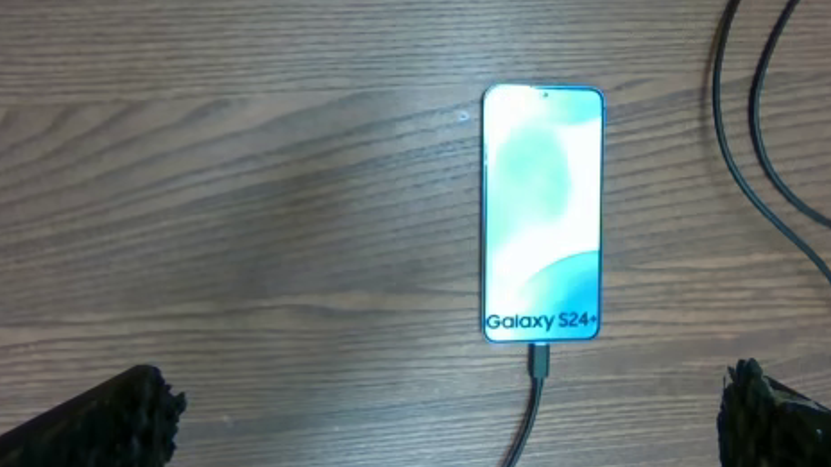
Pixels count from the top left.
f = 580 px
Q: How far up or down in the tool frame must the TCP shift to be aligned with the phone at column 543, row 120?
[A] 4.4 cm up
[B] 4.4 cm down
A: B
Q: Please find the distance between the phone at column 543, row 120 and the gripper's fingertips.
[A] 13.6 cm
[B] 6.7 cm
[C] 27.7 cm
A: C
